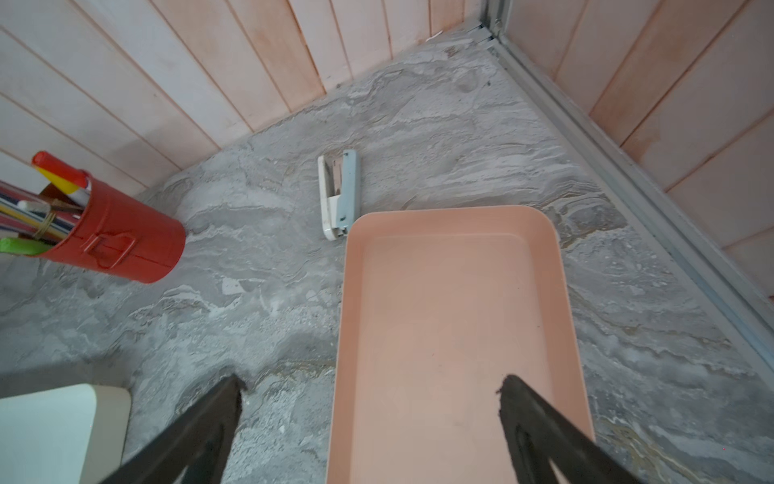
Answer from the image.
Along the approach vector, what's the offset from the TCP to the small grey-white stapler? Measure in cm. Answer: ~24.0 cm
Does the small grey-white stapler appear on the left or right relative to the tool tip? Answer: Left
